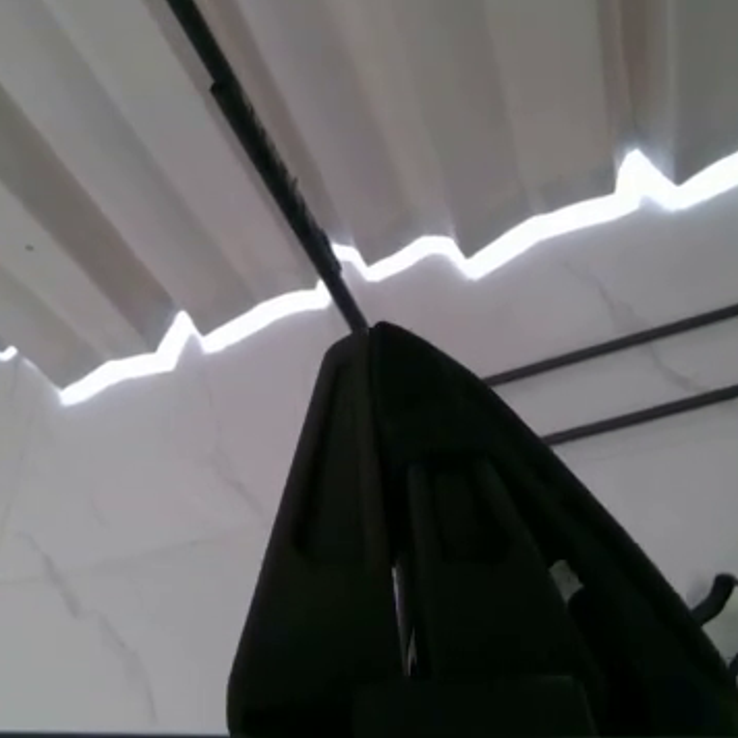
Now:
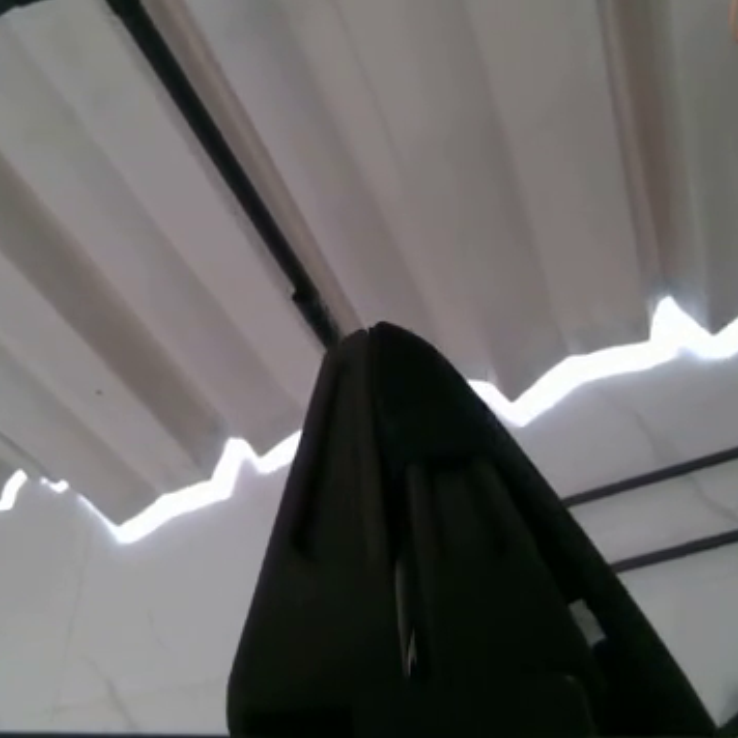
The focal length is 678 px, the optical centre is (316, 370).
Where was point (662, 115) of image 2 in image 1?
out of view
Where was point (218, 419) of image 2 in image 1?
[162, 292]
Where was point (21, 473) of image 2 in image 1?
out of view
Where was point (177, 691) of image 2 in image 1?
[115, 565]
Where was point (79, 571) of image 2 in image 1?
[22, 443]
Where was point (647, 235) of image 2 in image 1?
[624, 82]
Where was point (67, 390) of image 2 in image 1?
out of view
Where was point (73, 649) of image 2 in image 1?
[13, 519]
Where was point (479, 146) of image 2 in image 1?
out of view
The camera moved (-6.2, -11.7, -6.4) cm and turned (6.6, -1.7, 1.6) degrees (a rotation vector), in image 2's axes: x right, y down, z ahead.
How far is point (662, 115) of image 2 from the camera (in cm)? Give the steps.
Same point in image 1: out of view, so can't triangulate
Depth by eye ≈ 102.7 cm
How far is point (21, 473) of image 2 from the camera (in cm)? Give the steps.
Same point in image 1: out of view, so can't triangulate
Depth by eye ≈ 189.5 cm
